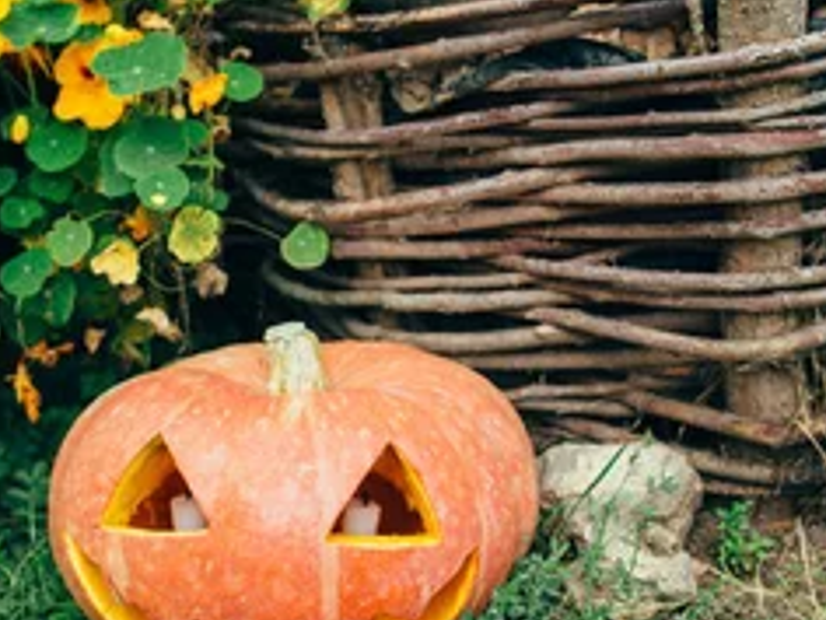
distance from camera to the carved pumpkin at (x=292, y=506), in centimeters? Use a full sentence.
The z-distance from the camera to the carved pumpkin at (x=292, y=506) is 121.0 centimeters.

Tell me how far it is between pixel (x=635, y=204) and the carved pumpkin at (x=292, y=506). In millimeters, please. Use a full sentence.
The distance from pixel (x=635, y=204) to the carved pumpkin at (x=292, y=506) is 348 millimeters.

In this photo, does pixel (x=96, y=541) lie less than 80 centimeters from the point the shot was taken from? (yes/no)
no

